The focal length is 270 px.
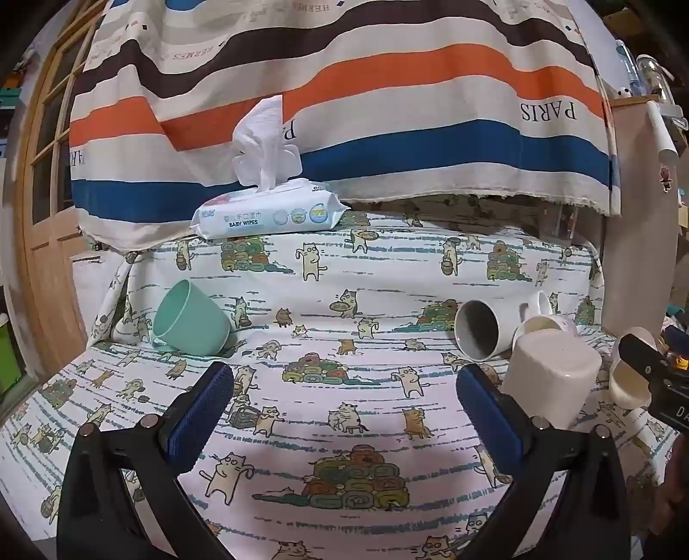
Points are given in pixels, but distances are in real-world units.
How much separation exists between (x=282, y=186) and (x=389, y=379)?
30.1cm

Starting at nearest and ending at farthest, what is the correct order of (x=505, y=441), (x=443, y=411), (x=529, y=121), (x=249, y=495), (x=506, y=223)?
(x=505, y=441) < (x=249, y=495) < (x=443, y=411) < (x=529, y=121) < (x=506, y=223)

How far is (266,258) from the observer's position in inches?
13.81

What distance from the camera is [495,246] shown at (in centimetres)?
35.6

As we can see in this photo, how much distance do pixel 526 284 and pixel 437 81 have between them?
0.359 metres

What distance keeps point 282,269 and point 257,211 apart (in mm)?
85

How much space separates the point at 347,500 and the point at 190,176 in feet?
1.550

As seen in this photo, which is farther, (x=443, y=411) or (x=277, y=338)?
(x=277, y=338)

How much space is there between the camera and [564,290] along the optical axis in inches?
14.93

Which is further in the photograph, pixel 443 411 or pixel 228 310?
pixel 228 310

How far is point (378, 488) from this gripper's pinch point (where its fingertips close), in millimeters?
114

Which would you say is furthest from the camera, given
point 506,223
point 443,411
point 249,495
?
point 506,223

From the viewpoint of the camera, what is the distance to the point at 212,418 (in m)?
0.082

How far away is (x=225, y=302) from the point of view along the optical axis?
371mm

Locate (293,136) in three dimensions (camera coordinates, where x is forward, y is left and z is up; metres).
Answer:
(0.365, 0.079, 0.239)

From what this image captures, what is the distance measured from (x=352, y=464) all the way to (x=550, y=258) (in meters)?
0.450

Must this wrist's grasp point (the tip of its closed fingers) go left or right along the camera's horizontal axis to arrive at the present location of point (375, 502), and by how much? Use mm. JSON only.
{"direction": "right", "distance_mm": 23}

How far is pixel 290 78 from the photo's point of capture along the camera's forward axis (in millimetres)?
332

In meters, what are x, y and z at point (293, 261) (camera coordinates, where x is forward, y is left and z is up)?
(0.350, 0.066, 0.036)

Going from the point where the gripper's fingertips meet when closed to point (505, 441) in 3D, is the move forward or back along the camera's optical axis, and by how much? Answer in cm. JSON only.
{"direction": "back", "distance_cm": 7.0}

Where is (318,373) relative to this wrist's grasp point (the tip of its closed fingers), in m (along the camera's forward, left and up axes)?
(0.162, 0.028, -0.064)

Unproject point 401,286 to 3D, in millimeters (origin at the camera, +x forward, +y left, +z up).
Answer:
(359, -81, 2)

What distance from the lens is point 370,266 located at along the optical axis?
35.0cm

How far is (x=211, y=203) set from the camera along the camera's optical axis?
32.4cm

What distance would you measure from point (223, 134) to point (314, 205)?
207 mm

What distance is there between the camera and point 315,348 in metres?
0.345

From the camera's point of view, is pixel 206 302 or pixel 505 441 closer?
pixel 505 441
